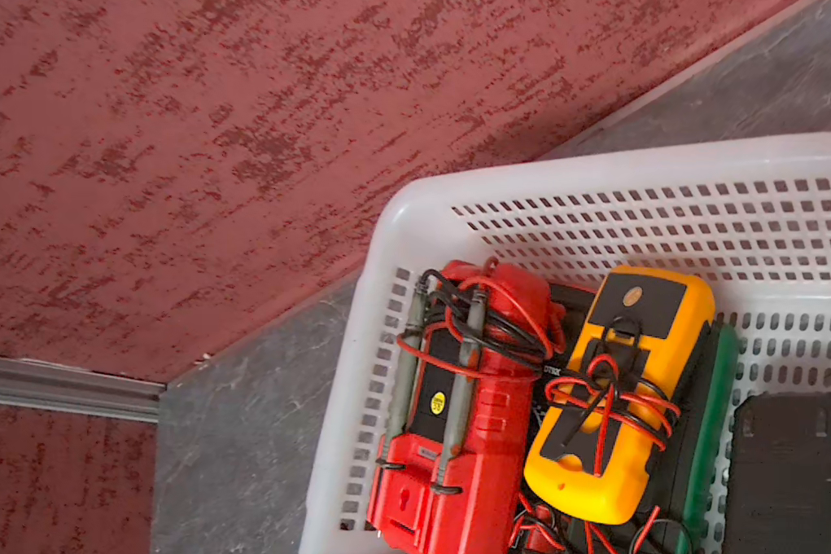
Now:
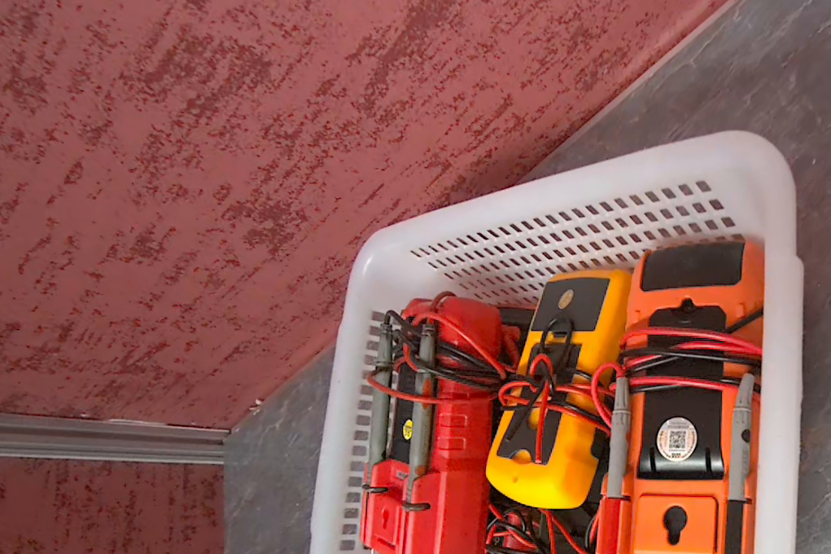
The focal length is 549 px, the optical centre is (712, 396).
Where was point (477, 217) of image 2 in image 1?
[544, 181]
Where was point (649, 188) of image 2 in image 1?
[760, 178]
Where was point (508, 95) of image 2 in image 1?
[561, 57]
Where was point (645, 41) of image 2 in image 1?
[712, 24]
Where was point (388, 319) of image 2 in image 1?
[425, 279]
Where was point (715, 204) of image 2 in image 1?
[827, 205]
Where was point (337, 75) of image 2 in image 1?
[384, 2]
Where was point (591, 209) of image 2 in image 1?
[684, 191]
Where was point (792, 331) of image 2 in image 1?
out of view
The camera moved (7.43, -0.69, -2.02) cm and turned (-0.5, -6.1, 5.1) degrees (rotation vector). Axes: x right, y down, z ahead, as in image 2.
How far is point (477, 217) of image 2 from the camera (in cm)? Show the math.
In image 1: (544, 181)
Lens distortion: small, but non-square pixels can throw off triangulation
Depth ≈ 34.3 cm
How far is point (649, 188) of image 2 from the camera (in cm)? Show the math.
In image 1: (760, 178)
Lens distortion: small, but non-square pixels can throw off triangulation
Depth ≈ 28.3 cm
